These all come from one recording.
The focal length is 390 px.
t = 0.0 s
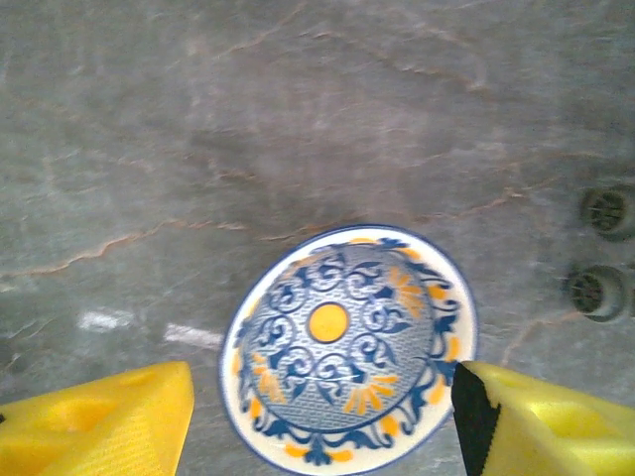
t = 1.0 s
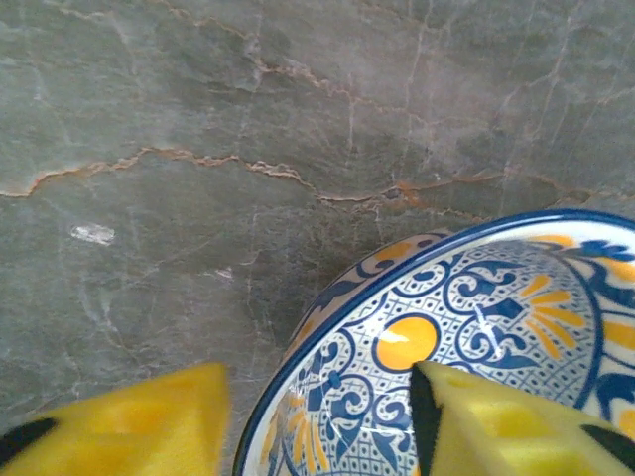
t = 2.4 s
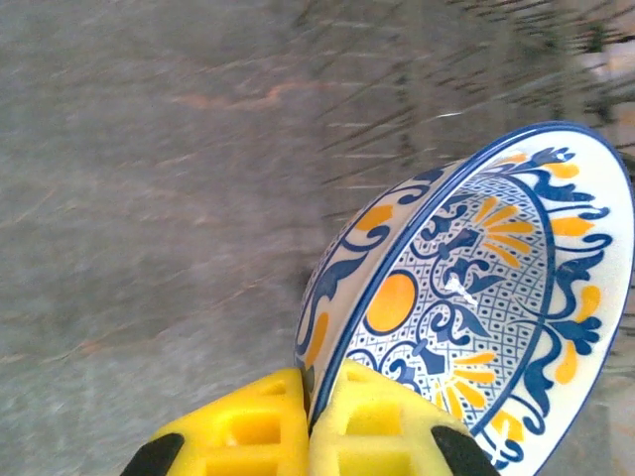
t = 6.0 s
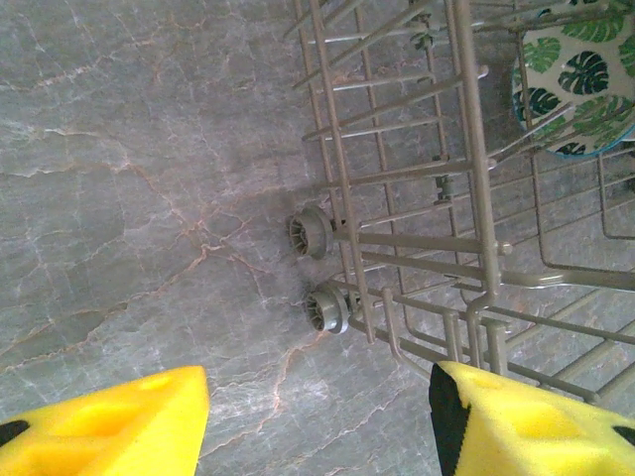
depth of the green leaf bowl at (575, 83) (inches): 12.8
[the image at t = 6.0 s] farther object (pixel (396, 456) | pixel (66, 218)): pixel (396, 456)
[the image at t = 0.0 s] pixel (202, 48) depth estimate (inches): 7.1
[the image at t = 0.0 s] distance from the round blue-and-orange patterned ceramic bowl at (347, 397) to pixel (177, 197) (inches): 5.5
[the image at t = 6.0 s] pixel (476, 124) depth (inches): 4.9
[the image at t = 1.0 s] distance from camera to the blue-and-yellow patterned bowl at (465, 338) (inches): 5.4
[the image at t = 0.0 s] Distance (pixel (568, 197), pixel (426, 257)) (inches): 5.4
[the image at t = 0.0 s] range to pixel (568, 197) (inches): 9.7
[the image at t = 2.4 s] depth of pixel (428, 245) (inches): 5.4
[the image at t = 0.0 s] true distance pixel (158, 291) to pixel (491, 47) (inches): 8.8
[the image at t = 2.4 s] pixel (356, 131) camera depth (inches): 16.4
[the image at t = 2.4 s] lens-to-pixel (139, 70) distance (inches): 12.1
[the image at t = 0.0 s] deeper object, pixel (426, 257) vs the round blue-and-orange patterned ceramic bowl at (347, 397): round blue-and-orange patterned ceramic bowl at (347, 397)
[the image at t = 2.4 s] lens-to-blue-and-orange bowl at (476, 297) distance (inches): 5.8
